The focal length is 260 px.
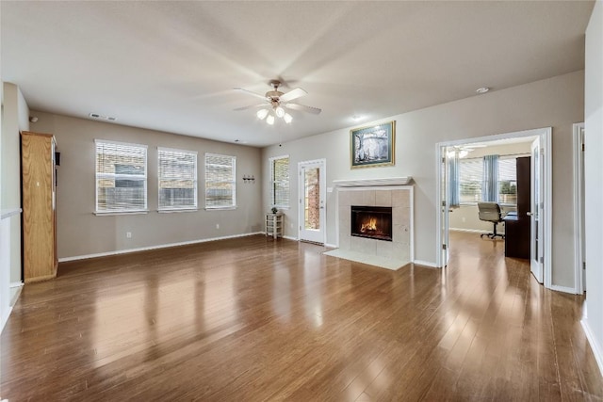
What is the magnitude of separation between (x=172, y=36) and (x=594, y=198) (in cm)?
395

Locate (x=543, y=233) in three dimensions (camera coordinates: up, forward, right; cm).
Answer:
(-45, 348, 327)

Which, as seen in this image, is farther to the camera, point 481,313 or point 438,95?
point 438,95

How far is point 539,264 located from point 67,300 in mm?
6172

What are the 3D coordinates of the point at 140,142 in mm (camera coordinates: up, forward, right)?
(1310, 5777, -3601)

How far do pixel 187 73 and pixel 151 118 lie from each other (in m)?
2.38

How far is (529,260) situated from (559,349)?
342 cm

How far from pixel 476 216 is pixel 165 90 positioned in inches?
354

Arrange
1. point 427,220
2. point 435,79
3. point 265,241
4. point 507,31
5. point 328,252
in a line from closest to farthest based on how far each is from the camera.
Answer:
point 507,31 → point 435,79 → point 427,220 → point 328,252 → point 265,241

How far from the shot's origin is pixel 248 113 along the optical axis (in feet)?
15.5

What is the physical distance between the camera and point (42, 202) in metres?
3.81

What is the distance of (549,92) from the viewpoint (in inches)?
133

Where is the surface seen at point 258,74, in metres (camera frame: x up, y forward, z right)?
(1.56, 3.19, -0.53)

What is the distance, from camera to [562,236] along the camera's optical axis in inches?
131

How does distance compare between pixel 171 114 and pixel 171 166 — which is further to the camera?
pixel 171 166

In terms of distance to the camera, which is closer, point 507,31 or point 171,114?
point 507,31

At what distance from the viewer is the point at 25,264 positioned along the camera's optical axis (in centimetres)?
369

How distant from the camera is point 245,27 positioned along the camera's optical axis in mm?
2305

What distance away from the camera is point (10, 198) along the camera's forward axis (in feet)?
11.3

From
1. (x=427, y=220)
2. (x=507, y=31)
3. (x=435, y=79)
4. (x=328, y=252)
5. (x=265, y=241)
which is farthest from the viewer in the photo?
(x=265, y=241)

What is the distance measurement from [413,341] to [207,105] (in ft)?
14.2

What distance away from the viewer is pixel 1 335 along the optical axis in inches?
90.7

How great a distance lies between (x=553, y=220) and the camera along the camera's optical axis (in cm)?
338
